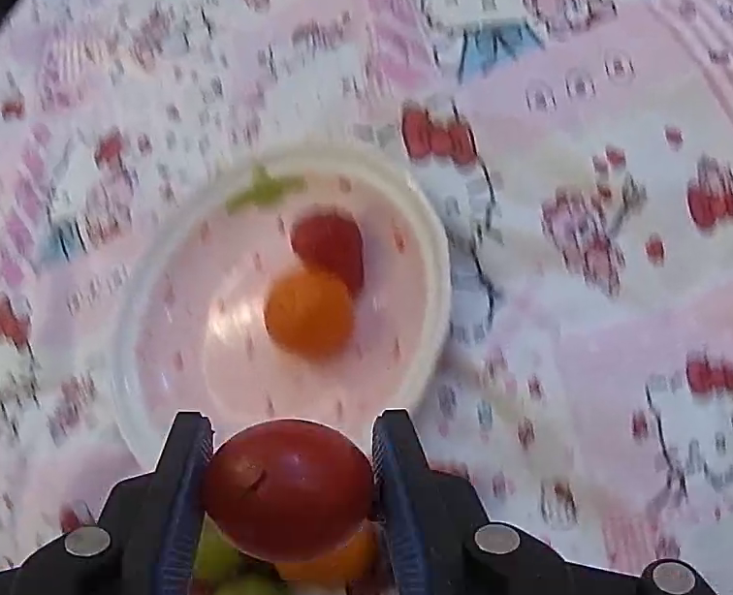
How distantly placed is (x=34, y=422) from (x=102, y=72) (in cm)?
31.8

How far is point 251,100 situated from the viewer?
376mm

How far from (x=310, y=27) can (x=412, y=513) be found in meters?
0.383

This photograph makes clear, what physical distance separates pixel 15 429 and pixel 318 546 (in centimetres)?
33.9

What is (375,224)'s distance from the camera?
30.5 centimetres

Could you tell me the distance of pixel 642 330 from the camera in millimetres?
225

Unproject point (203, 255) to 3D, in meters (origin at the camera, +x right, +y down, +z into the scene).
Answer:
(-0.097, -0.025, 0.348)

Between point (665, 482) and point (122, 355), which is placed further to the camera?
point (122, 355)

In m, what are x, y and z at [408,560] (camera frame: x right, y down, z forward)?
(0.007, 0.040, 0.086)

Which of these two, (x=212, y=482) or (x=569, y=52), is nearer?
(x=212, y=482)

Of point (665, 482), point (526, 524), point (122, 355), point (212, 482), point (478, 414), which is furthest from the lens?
point (122, 355)

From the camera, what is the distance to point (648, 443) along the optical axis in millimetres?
196

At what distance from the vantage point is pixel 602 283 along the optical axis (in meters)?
0.243

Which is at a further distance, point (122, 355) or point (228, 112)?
point (228, 112)

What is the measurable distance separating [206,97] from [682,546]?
39.4cm

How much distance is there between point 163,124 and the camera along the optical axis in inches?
16.13

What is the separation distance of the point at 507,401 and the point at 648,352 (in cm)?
6.0

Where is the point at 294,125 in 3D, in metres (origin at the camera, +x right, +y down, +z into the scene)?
(-0.042, -0.103, 0.346)

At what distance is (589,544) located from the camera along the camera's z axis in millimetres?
196

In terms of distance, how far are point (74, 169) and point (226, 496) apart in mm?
420

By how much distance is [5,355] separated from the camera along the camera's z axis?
373mm

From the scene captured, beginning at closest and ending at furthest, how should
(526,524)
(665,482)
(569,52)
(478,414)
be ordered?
(665,482), (526,524), (478,414), (569,52)

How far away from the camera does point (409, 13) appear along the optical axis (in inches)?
13.54
